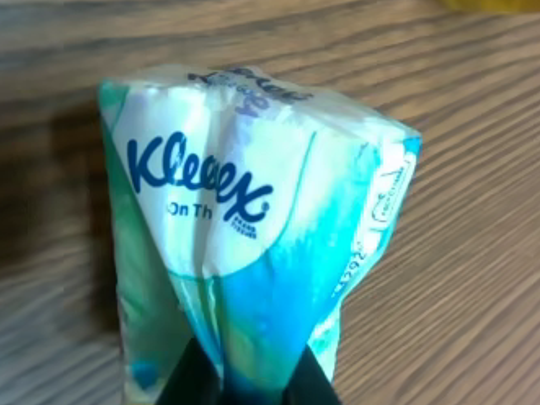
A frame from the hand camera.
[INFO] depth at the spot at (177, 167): 7.7 cm
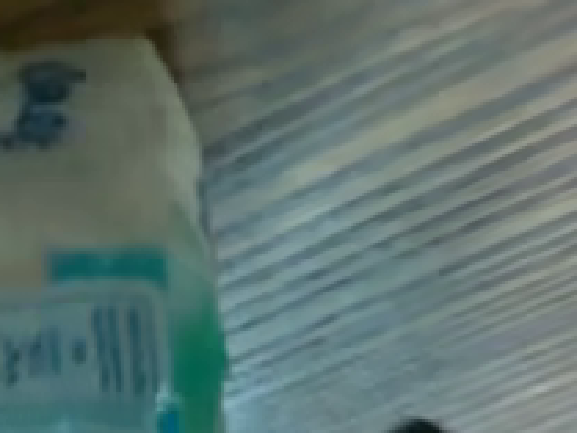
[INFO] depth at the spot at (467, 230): 14.2 cm
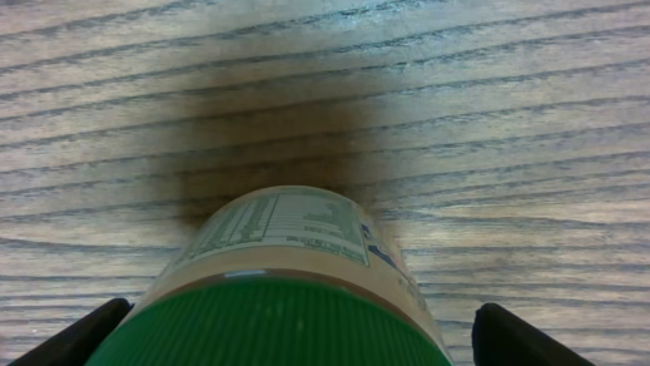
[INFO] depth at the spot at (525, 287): 12.9 cm
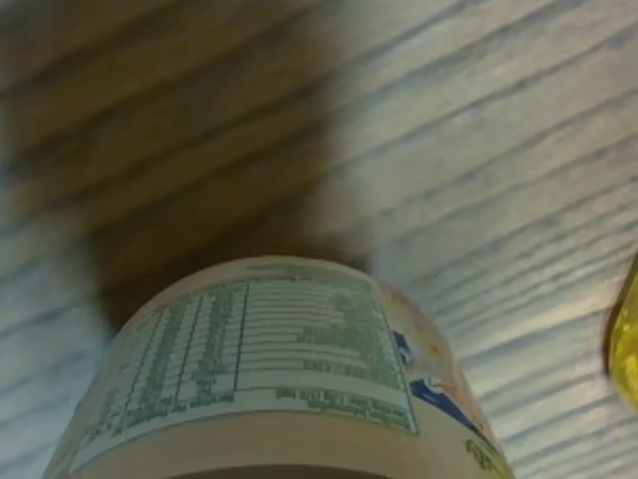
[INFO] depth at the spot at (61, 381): 13.8 cm
